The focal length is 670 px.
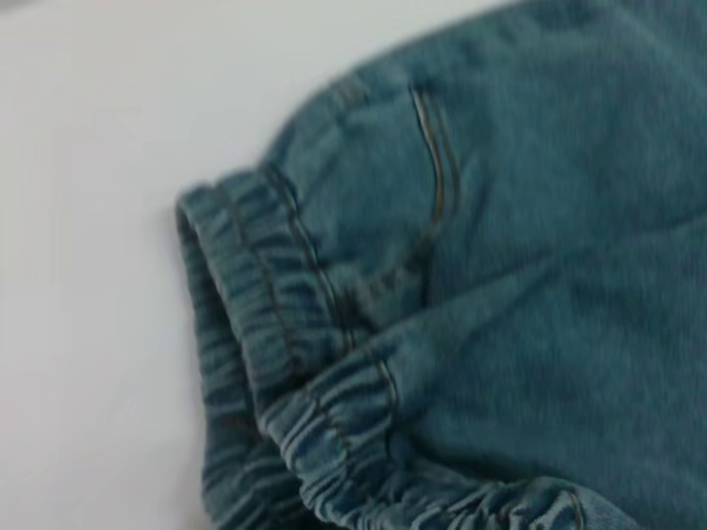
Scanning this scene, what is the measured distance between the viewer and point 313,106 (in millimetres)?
310

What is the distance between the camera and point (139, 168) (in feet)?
1.01

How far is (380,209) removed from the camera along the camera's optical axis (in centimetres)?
29.1

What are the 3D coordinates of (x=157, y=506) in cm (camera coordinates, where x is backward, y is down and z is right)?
(-24.9, 8.8, -6.9)

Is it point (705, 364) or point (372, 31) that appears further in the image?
point (372, 31)

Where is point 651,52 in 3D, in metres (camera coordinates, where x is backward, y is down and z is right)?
(-0.327, -0.104, 0.147)

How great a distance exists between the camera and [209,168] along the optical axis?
307 mm

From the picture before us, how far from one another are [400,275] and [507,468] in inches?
3.37

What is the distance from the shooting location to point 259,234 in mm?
279

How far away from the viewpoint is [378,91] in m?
0.32

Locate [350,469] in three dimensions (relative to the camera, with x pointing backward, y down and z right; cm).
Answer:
(-23.3, 7.0, 0.2)

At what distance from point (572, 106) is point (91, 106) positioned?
0.23 metres

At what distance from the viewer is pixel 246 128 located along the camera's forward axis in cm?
31.5

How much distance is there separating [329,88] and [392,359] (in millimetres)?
136

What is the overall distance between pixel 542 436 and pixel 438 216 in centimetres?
10.0

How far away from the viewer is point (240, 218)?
0.923 feet

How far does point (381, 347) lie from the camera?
254mm

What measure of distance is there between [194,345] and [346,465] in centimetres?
8.3

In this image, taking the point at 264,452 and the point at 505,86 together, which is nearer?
the point at 264,452

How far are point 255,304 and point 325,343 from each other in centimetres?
3.1

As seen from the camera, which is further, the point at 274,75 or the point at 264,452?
the point at 274,75
